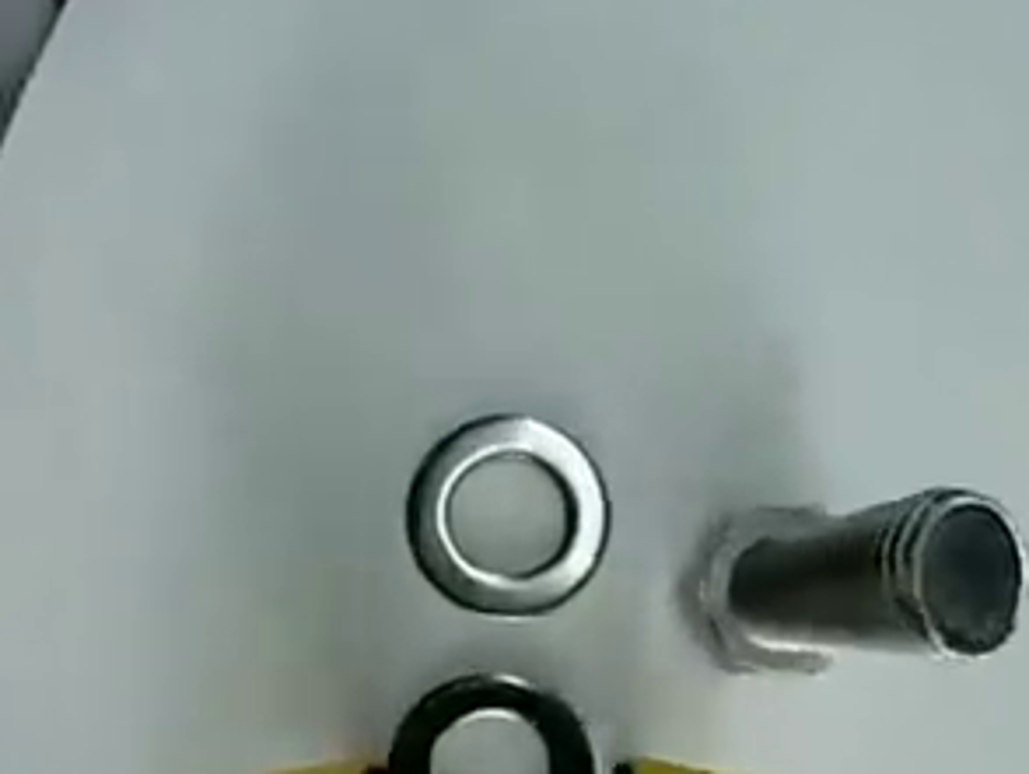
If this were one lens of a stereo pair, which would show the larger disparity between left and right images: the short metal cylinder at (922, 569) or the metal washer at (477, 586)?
The short metal cylinder

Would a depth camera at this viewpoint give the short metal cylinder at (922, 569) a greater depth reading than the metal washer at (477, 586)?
No

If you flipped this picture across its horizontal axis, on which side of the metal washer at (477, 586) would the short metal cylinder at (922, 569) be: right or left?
Right

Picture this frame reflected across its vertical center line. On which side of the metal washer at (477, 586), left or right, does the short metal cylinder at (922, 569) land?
Left

